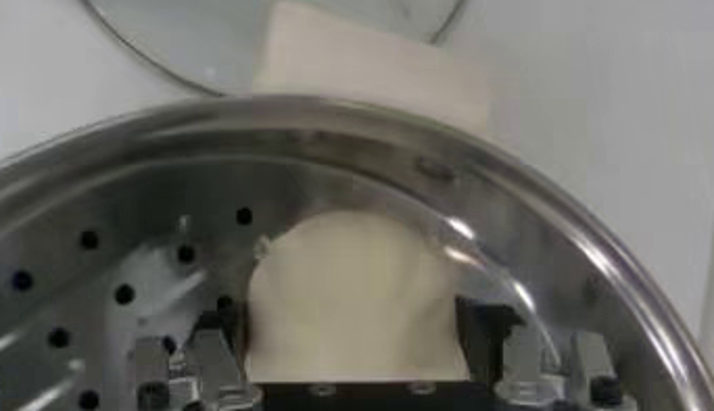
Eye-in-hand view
lens-to-perforated tray at (9, 370) distance	22.4 cm
measured depth of point (497, 236)	25.6 cm
proximity winner point (669, 405) vs point (677, 103)	point (669, 405)
farther from camera (point (51, 309) vs point (284, 409))	point (51, 309)
point (157, 224) observed depth	24.7 cm
point (712, 92) camera range	52.2 cm
